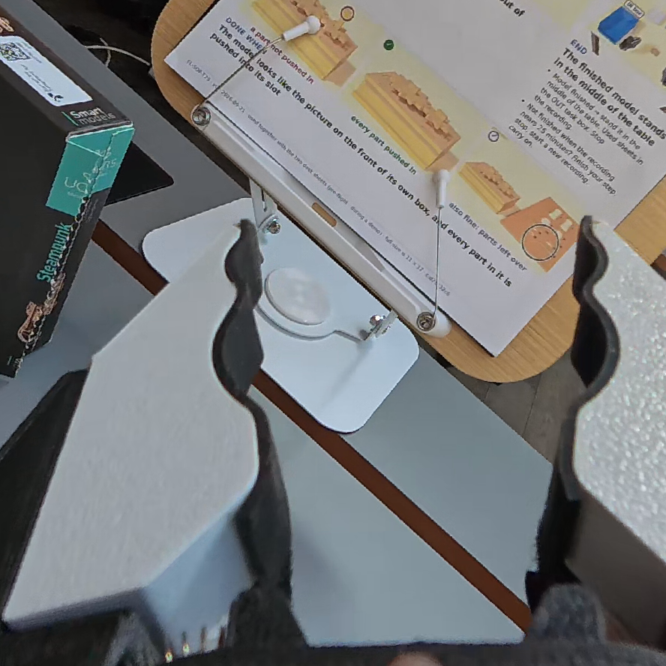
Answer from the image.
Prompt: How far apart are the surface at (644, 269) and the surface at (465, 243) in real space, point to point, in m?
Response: That's roughly 0.265 m.

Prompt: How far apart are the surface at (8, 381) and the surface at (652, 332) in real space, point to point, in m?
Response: That's roughly 0.366 m.

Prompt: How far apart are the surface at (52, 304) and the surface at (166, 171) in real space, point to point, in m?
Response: That's roughly 0.252 m.

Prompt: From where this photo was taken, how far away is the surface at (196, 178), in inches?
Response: 22.8 in or so.

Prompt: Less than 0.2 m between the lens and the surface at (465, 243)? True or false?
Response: False

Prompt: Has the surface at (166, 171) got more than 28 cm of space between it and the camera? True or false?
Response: True

